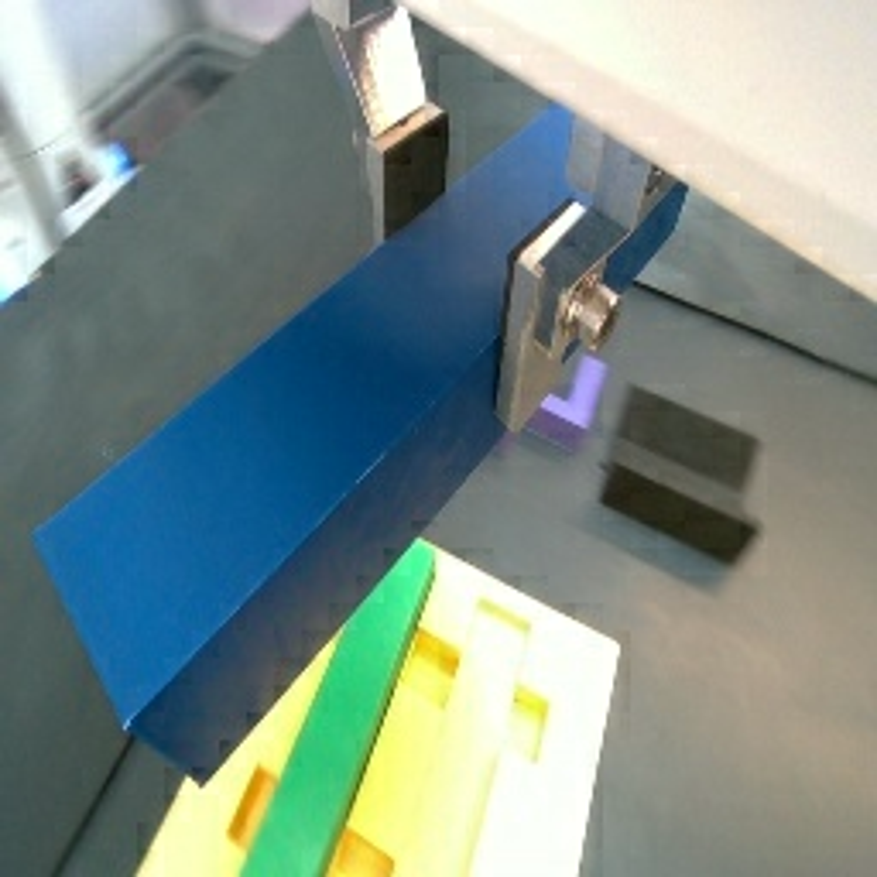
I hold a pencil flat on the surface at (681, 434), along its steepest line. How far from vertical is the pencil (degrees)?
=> ~39 deg
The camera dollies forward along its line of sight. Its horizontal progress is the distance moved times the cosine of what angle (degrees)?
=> ~53 deg
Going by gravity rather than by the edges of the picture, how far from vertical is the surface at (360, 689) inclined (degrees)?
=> ~89 deg
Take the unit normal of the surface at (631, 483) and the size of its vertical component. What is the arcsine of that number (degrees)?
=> ~0 deg
